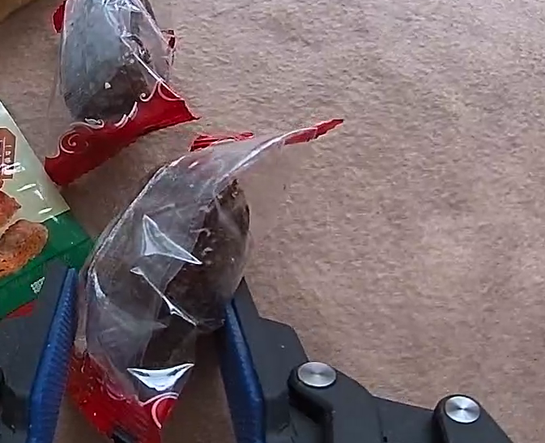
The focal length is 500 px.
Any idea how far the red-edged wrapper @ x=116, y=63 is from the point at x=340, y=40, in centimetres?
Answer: approximately 9.0 centimetres
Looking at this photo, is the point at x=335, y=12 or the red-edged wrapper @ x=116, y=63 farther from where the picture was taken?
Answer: the point at x=335, y=12
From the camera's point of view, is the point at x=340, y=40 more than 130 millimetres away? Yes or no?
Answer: yes
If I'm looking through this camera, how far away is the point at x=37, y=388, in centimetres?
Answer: approximately 7.4 centimetres
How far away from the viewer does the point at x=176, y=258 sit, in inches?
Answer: approximately 3.9 inches
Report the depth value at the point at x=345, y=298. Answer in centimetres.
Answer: approximately 13.7 centimetres
